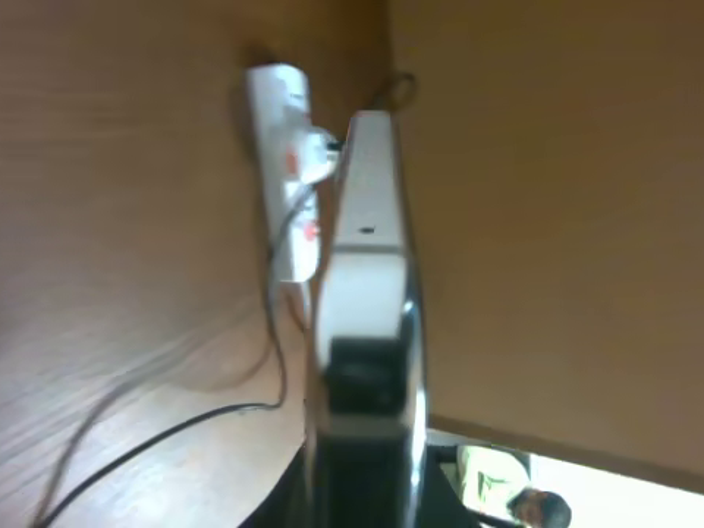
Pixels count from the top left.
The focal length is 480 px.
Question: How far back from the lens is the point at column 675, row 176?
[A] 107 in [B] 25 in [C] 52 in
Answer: B

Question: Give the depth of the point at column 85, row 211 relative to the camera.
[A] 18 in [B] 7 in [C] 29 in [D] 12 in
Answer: D

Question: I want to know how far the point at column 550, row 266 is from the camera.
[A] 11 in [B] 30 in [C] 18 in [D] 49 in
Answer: B

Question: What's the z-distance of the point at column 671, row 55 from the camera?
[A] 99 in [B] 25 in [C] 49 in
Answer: B

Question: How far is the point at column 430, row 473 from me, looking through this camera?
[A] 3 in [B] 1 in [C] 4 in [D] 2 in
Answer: A

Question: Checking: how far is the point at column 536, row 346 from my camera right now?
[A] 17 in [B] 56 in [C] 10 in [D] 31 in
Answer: D

